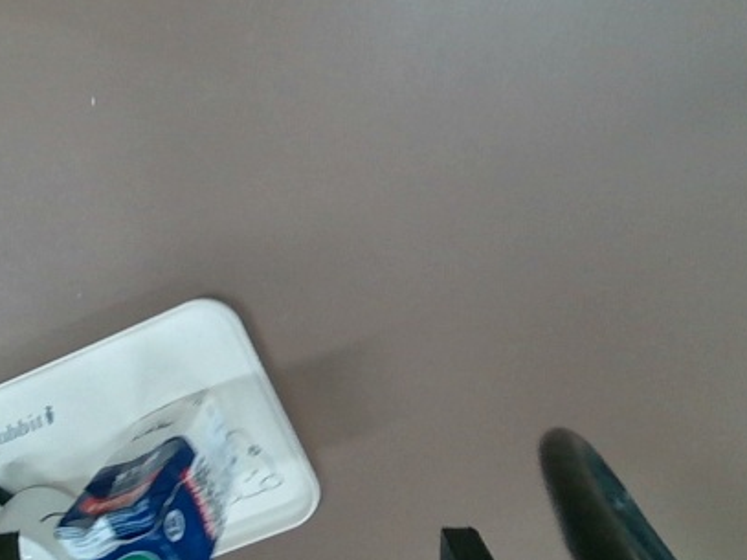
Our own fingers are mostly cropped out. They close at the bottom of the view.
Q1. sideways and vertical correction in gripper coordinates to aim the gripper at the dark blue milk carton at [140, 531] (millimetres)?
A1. Left: 67 millimetres, then down: 113 millimetres.

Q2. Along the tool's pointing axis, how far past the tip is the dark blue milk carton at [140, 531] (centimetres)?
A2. 23.7 centimetres.

